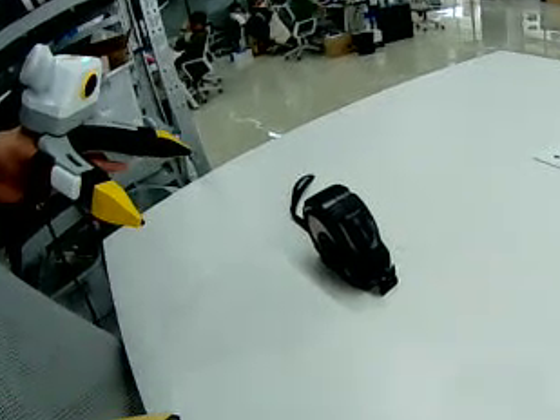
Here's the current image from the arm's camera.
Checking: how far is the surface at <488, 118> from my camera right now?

Its depth is about 0.591 meters.

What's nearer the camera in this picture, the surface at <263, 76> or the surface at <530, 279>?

The surface at <530, 279> is closer.

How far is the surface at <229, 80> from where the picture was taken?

Somewhere near 5.358 meters.

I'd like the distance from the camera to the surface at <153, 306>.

About 0.443 meters from the camera.

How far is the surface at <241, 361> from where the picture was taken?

Close to 0.335 meters.

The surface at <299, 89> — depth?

Looks like 3.963 meters.

